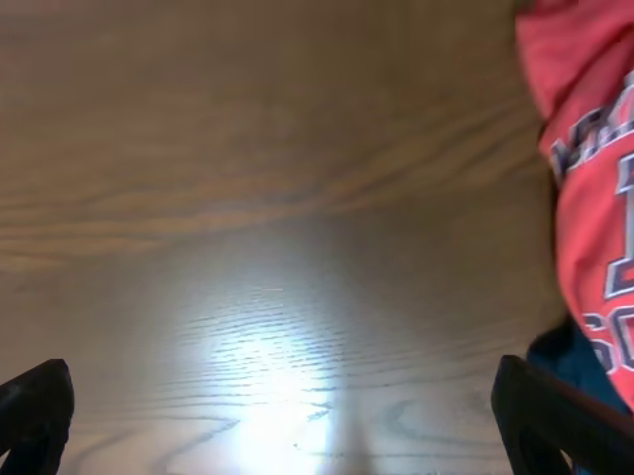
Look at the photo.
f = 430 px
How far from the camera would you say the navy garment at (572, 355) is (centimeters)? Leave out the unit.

35.5

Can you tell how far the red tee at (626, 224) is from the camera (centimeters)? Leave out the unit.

32.5

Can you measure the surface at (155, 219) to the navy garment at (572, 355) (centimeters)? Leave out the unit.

36.4

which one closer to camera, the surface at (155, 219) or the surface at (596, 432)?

surface at (596, 432)

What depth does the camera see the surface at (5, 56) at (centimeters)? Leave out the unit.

35.6

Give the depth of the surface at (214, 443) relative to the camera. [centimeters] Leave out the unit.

41.0

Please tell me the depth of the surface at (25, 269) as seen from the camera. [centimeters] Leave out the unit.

38.8

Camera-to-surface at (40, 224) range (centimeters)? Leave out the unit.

38.0

